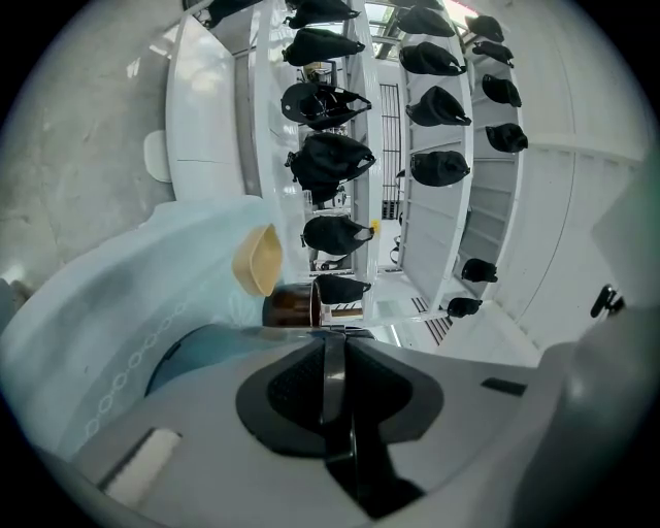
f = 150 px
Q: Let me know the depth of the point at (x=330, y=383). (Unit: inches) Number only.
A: 3.6
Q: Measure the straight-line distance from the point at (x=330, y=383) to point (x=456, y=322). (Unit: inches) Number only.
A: 108.0
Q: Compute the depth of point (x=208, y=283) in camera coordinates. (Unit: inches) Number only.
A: 7.6
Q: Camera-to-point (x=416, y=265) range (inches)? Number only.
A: 42.1
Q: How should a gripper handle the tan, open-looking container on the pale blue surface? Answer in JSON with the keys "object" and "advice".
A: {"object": "tan container", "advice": "Approach slowly, grip it gently by opposite sides or the rim, and keep clear of the brown object beside it."}
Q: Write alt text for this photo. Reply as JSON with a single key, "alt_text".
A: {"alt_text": "Fisheye view from a gripper showing rows of black fabric items on white racks, with a tan container on a pale blue surface nearby."}
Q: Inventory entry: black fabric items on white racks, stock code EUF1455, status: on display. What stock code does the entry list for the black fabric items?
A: The stock code listed is EUF1455.
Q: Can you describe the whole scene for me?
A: This is a wide fisheye view of a bright indoor space with a grey floor and white racks holding rows of black, cap-like items. A pale blue surface on the left has a tan container on it, with a shiny brown object close by. Grey and black parts of the gripper fill the bottom of the view.
